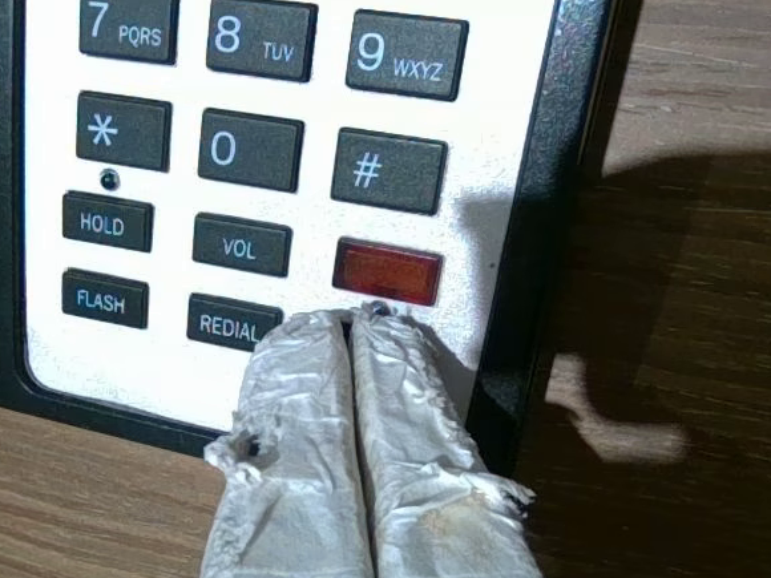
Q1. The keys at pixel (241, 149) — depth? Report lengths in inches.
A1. 5 inches

